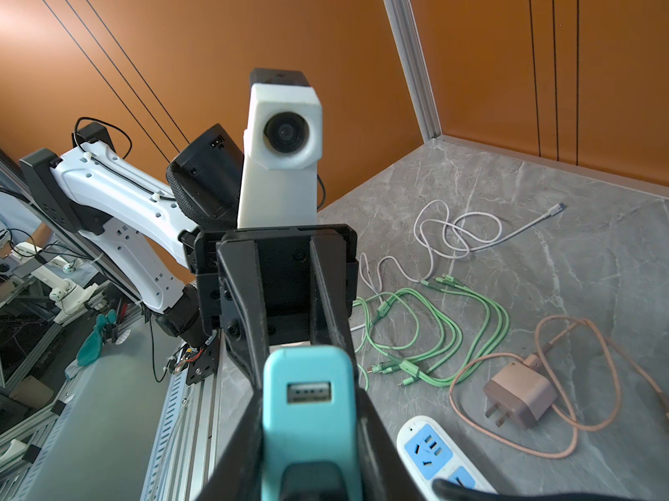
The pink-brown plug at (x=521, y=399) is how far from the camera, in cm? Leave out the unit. 28.2
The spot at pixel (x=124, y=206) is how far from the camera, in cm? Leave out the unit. 29.2
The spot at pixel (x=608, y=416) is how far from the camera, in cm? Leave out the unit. 27.8
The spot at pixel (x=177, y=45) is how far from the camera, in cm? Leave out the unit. 62.5
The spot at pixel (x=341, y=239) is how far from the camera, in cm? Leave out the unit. 16.3
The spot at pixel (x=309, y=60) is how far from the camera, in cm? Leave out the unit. 71.5
